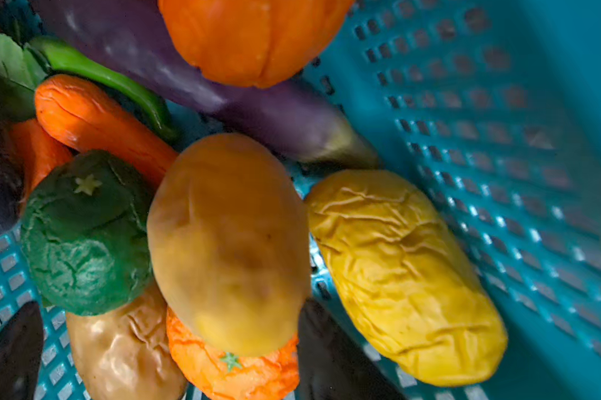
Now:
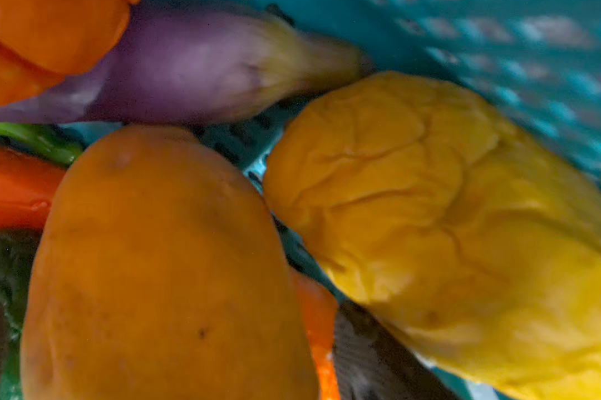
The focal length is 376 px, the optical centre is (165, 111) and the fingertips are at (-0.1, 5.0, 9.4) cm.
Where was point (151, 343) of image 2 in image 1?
[245, 227]
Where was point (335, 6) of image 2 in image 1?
[376, 122]
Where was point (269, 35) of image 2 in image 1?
[340, 122]
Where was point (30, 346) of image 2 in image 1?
[168, 208]
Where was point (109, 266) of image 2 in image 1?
[228, 188]
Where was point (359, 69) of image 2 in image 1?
[375, 164]
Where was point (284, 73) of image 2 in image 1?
[338, 146]
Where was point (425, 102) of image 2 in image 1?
[407, 189]
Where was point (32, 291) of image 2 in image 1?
[169, 185]
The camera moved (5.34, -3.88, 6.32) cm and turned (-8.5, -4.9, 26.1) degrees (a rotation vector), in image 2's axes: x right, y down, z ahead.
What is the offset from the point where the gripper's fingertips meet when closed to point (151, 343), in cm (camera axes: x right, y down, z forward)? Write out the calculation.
Match in image 1: (245, 227)
Lens distortion: small
Corrected for the turn = (245, 227) rotated by (8.5, 4.9, -26.1) degrees = (307, 119)
Disparity in y = 119 - 343 = -224 px
Pixels from centre = 119 - 111 = 8 px
Depth = (focal length * move down - pixels from centre * move ahead) / disparity = (376 * (-3.88) - 8 * 6.32) / (-224) = (-1458.88 - 50.56) / (-224) = -1509.44 / (-224) = 6.7 cm
Right of the camera ~ -0.2 cm
Down from the camera ~ 3.9 cm
Offset = (right, down, depth) - fingertips = (-0.2, 3.9, 6.7) - (-0.1, 5.0, 9.4) = (-0.1, -1.1, -2.7) cm
Between the fingers? no
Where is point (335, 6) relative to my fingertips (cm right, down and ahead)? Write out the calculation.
Match in image 1: (376, 122)
Lens distortion: small
Corrected for the turn = (376, 122) rotated by (8.5, 4.9, -26.1) degrees = (394, -43)
Disparity in x = 394 - 335 = 59 px
Pixels from centre = 394 - 165 = 229 px
Depth = (focal length * move right - pixels from centre * move ahead) / disparity = (376 * 5.34 - 229 * 6.32) / 59 = (2007.84 - 1447.28) / 59 = 560.56 / 59 = 9.5 cm
Right of the camera ~ 4.3 cm
Down from the camera ~ -2.5 cm
Offset = (right, down, depth) - fingertips = (4.3, -2.5, 9.5) - (-0.1, 5.0, 9.4) = (4.4, -7.5, 0.1) cm
Between the fingers? no
